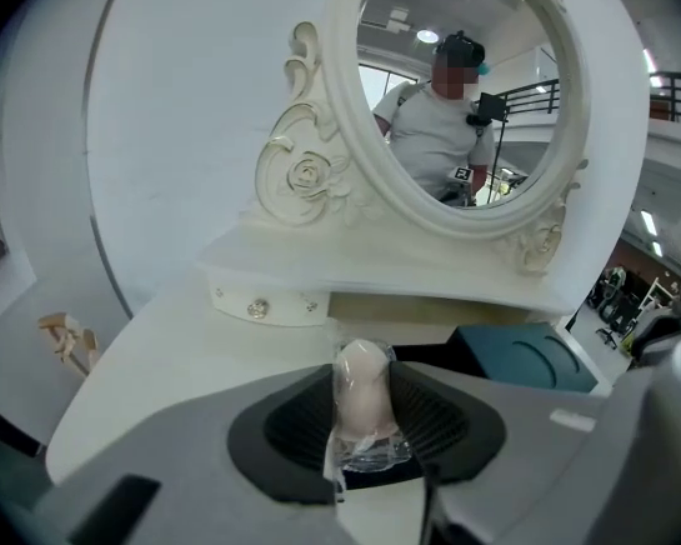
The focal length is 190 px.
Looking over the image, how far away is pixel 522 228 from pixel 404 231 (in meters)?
0.273

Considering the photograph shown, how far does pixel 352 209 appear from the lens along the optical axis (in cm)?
29.7

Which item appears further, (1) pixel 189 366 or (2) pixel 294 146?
(2) pixel 294 146

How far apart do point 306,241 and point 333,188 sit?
0.095 metres

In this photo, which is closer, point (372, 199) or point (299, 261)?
point (299, 261)

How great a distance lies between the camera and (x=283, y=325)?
259 mm

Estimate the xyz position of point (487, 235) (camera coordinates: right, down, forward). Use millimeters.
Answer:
(277, -72, 294)

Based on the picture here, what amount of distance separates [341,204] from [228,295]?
21.7cm

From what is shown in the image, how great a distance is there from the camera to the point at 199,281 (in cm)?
31.2

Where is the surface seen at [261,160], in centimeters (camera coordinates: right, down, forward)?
(-12.2, -17.0, 25.6)

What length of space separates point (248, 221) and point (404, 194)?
0.862 feet

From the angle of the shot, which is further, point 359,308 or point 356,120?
point 359,308

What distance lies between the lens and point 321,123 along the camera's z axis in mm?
230

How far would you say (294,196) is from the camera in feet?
0.921

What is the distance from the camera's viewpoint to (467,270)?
0.316 meters

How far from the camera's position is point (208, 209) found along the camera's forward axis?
0.313 m

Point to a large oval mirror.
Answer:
(471, 95)

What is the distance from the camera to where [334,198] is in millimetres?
288
